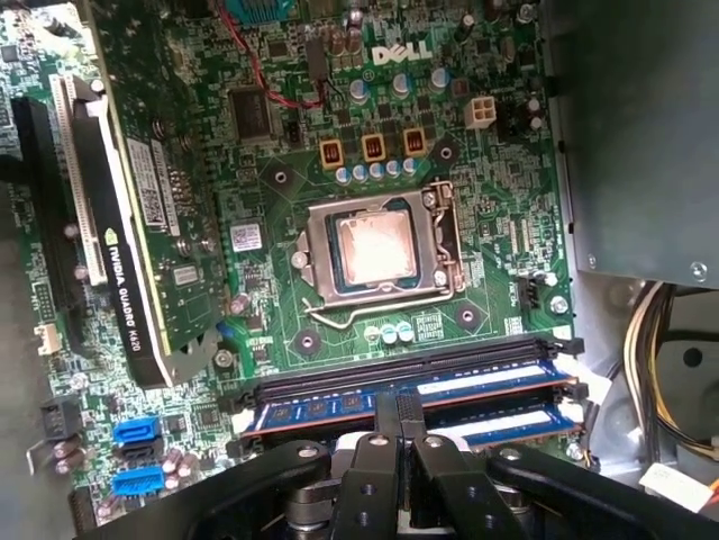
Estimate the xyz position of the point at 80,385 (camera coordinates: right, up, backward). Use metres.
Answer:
(-0.127, -0.050, -0.199)

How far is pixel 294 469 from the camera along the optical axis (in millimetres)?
102

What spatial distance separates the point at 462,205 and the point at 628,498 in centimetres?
13.8

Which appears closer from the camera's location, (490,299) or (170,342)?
(170,342)

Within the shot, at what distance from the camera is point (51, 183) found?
185mm

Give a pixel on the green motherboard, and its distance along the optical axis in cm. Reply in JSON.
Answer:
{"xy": [271, 305], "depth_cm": 20.2}

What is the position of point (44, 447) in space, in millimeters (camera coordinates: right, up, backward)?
(-138, -75, -192)

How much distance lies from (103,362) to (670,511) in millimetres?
211

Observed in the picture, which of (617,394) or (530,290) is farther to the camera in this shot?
(617,394)

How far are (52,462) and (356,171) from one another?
18.6cm

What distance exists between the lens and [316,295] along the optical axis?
0.20 m

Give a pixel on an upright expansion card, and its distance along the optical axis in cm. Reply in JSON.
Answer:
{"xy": [136, 259], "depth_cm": 12.9}

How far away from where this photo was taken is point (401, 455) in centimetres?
11.9

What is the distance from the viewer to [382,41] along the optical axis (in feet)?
0.64

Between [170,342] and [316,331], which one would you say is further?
[316,331]

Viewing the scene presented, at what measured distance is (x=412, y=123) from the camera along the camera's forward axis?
198 mm

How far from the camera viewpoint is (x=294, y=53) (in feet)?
0.64

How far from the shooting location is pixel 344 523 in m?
0.08

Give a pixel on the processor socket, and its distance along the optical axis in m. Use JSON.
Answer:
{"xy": [376, 249], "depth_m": 0.197}

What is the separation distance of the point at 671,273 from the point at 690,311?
0.295 feet
